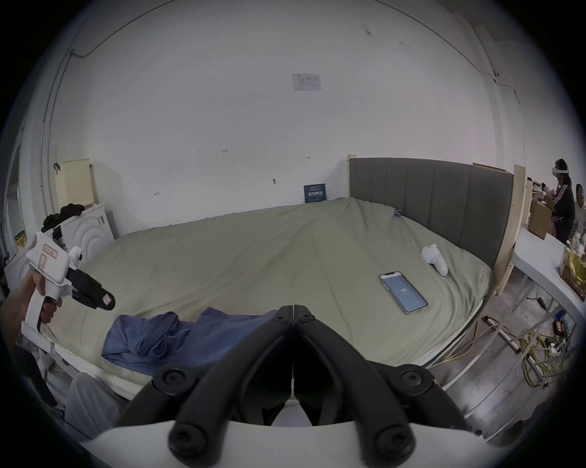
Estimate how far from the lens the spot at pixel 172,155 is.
The spot at pixel 172,155 sits about 103.4 cm away.
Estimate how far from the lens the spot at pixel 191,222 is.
The spot at pixel 191,222 sits about 109.5 cm away.
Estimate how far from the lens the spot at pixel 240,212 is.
The spot at pixel 240,212 sits about 127.1 cm away.
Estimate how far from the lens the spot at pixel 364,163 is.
The spot at pixel 364,163 sits about 100.8 cm away.
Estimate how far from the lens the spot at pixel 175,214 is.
The spot at pixel 175,214 sits about 119.9 cm away.
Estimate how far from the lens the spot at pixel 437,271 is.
The spot at pixel 437,271 sits about 38.8 cm away.
